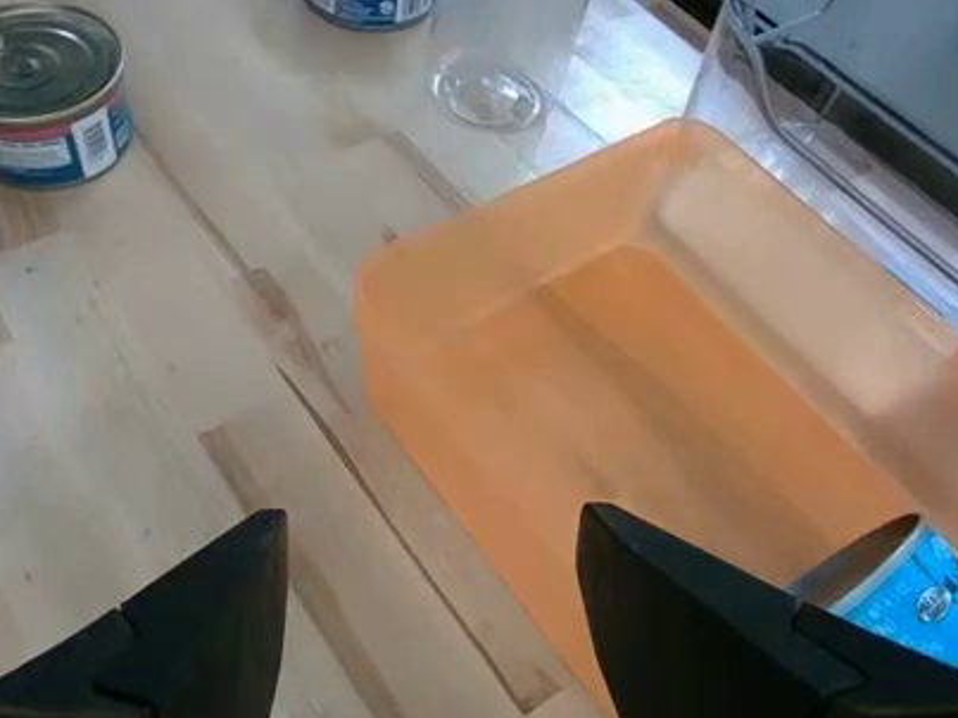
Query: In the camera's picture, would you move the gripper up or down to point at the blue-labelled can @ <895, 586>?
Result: down
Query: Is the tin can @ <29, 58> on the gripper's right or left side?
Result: left
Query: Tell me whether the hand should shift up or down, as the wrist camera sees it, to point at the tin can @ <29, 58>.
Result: up
